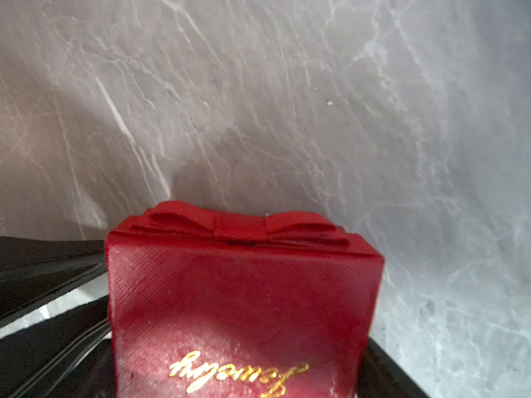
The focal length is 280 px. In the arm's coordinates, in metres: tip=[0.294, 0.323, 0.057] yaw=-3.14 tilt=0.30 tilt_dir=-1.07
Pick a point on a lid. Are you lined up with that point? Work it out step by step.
Lid: pixel (244, 317)
Going straight down, the gripper lands at: (237, 353)
Error right in the picture: about 0.002 m
Error up in the picture: about 0.016 m
Picture right, in the arm's axes = (cos(yaw), sin(yaw)) = (cos(-3.14), sin(-3.14)) = (-1.000, -0.002)
Picture up, in the arm's axes = (-sin(yaw), cos(yaw)) = (0.002, -1.000)
Move = error right * picture right + error up * picture up = 0.002 * (-1.000, -0.002) + 0.016 * (0.002, -1.000) = (-0.002, -0.016) m
Target = tip + move = (0.294, 0.323) + (-0.002, -0.016) = (0.292, 0.307) m
Distance to move = sqrt((-0.002)^2 + (-0.016)^2) = 0.016 m
Lined up (within 0.02 m)? 0.016 < 0.02, so yes
